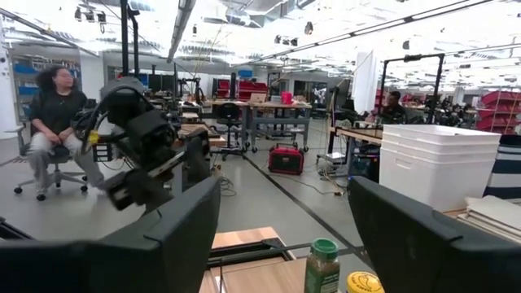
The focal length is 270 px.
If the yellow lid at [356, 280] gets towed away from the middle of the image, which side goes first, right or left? right
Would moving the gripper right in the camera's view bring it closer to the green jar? yes
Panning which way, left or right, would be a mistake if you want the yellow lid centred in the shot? left
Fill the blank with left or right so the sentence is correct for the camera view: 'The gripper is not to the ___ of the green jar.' right
